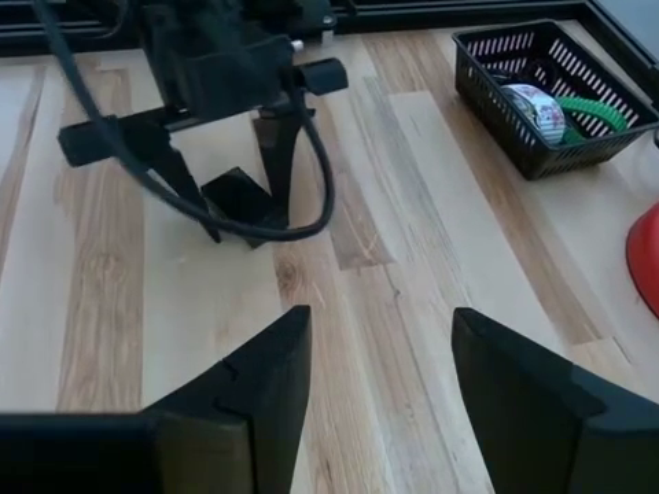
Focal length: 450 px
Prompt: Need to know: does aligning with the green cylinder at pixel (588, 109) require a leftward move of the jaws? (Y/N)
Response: N

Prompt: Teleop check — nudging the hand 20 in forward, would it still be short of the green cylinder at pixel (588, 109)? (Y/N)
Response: N

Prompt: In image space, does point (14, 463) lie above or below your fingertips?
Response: below

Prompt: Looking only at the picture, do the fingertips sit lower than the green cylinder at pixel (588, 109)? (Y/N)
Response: Y

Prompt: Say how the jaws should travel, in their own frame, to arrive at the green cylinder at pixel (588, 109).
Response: 7.5 in right; 1.4 in up; 11.3 in forward

